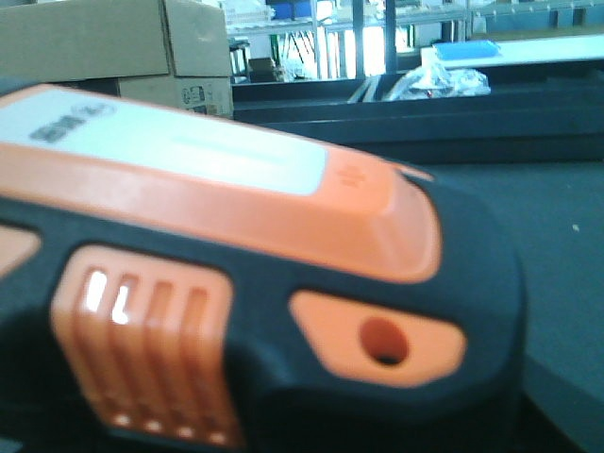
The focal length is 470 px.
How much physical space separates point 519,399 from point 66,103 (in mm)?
88

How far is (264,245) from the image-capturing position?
2.43 inches

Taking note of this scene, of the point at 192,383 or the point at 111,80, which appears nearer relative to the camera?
the point at 192,383

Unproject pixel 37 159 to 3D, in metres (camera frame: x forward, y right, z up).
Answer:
(0.068, -0.037, 0.007)

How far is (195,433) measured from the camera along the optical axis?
0.06 meters

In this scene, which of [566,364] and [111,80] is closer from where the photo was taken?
[566,364]

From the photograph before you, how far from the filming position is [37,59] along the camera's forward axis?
84.1 centimetres

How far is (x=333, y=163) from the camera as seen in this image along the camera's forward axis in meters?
0.08

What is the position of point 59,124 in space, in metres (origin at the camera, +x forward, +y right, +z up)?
(0.078, -0.039, 0.014)

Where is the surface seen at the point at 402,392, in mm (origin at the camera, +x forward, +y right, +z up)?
(53, 12, -20)

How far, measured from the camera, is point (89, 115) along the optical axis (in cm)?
8.3

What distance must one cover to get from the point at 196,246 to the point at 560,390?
6.2 centimetres

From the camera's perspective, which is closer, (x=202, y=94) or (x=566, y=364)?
(x=566, y=364)

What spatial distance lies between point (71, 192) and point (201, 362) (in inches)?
1.14

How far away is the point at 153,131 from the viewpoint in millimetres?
81

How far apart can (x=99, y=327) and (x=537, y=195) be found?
2.097 ft

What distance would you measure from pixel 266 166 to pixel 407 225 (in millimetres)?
24

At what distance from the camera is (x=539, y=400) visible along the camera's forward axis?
0.07 m

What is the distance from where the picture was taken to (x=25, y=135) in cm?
7.3

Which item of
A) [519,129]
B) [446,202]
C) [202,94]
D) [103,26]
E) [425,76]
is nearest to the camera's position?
[446,202]

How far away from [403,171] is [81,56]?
2.863 ft

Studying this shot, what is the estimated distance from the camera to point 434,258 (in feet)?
0.22

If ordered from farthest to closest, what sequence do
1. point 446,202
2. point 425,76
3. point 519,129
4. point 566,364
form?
point 425,76, point 519,129, point 566,364, point 446,202
